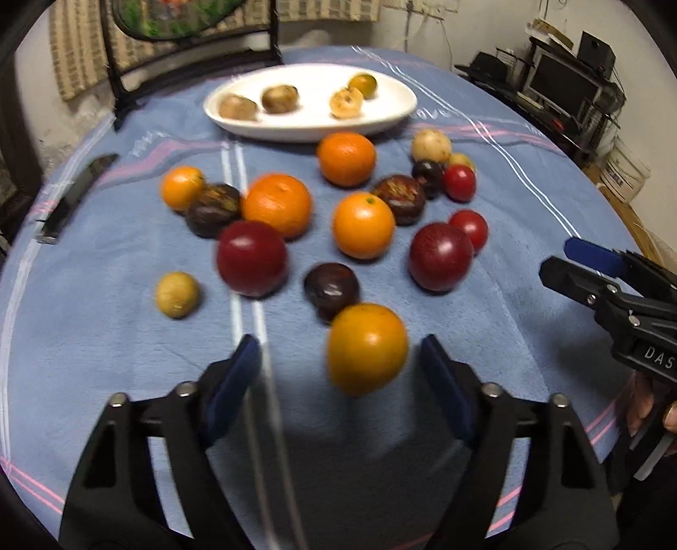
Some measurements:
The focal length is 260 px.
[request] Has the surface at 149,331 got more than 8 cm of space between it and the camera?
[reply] Yes
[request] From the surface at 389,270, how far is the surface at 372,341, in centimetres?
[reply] 7
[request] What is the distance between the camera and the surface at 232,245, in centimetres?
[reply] 12
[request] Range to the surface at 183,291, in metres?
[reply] 0.12
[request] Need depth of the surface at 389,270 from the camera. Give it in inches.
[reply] 6
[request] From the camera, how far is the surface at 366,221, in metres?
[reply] 0.14
